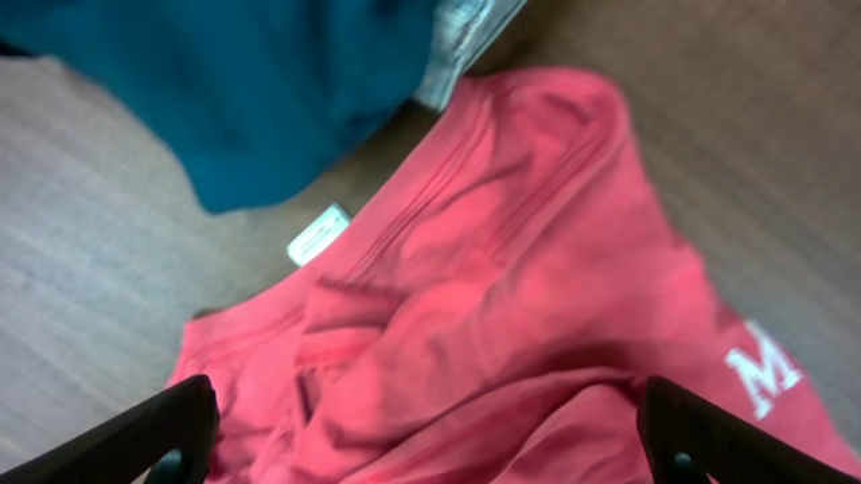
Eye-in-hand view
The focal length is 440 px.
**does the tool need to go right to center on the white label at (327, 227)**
Nope.

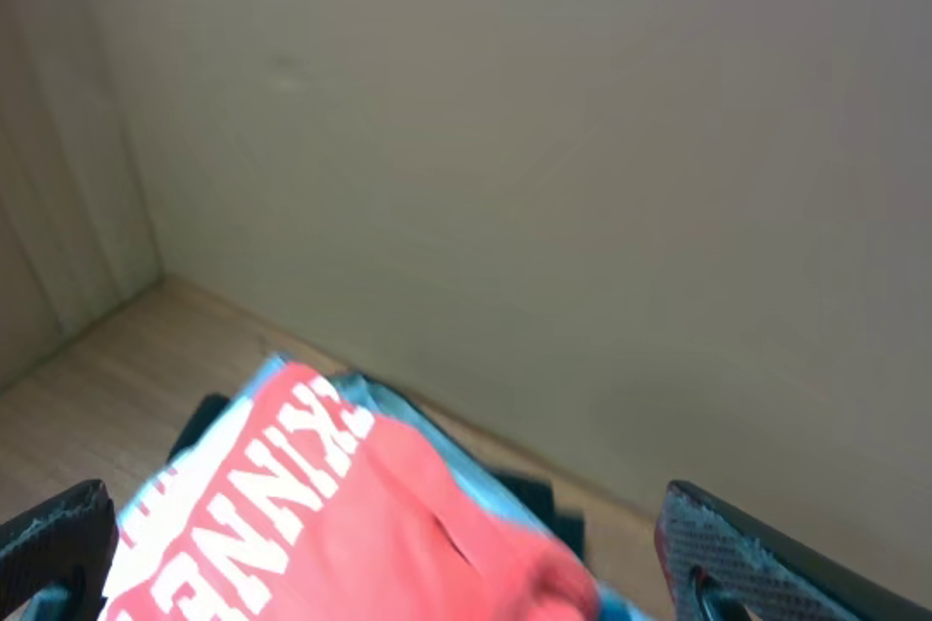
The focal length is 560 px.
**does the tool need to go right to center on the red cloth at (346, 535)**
Nope.

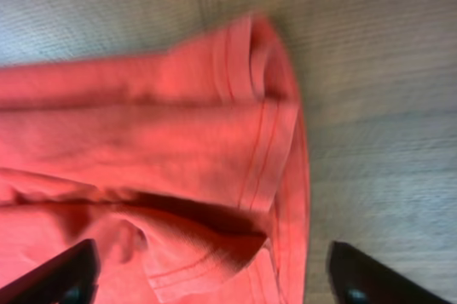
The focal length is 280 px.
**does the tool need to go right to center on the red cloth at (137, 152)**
Nope.

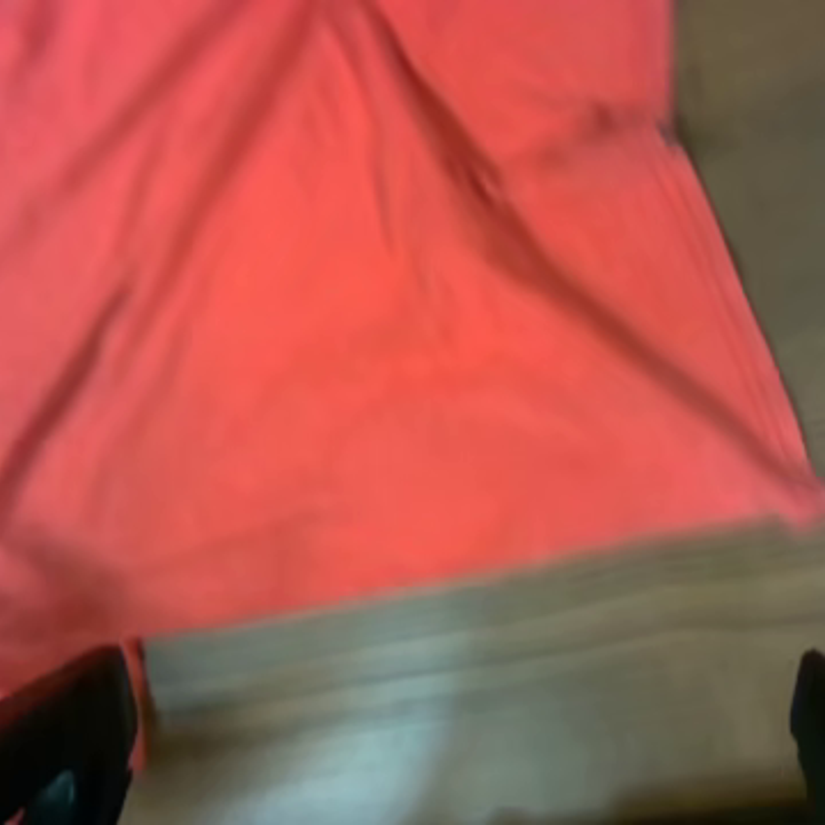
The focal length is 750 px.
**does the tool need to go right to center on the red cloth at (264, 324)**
Nope.

